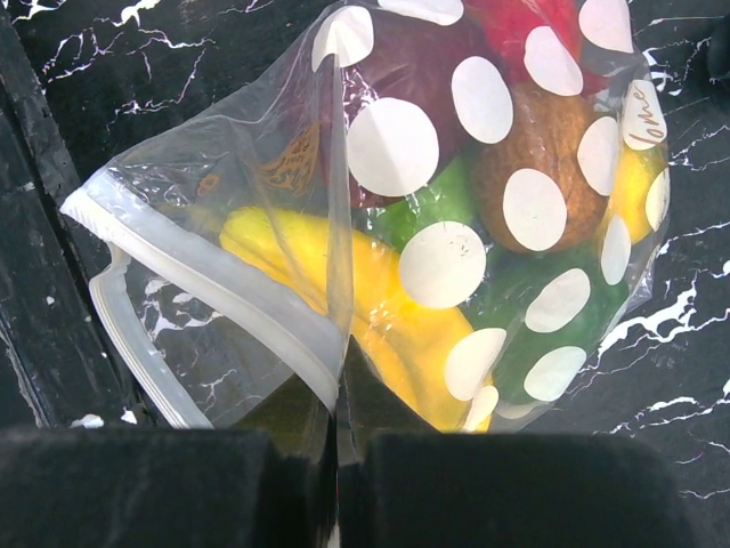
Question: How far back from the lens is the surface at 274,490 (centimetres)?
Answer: ~4 centimetres

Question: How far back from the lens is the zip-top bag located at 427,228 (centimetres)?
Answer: ~15 centimetres

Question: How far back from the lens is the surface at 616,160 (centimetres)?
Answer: ~19 centimetres

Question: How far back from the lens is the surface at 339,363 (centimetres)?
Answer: ~11 centimetres

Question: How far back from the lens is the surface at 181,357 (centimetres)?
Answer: ~33 centimetres

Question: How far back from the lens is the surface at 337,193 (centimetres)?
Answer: ~14 centimetres

